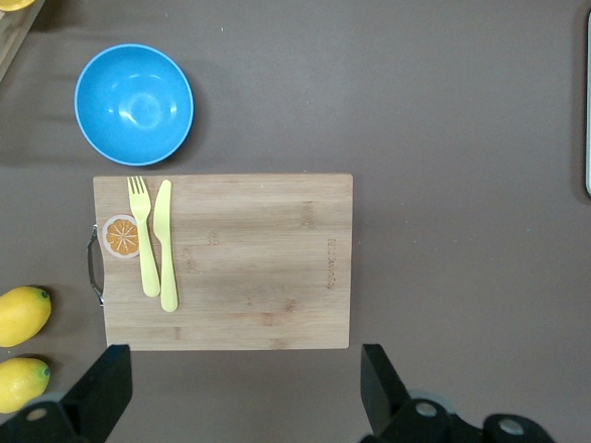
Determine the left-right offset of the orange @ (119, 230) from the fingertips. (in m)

0.184 meters left

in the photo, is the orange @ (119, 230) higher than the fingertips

yes

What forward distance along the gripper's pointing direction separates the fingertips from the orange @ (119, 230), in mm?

~333 millimeters

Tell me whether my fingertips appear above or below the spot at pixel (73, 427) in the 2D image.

above

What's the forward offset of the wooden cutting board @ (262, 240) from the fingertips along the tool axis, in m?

~0.340 meters

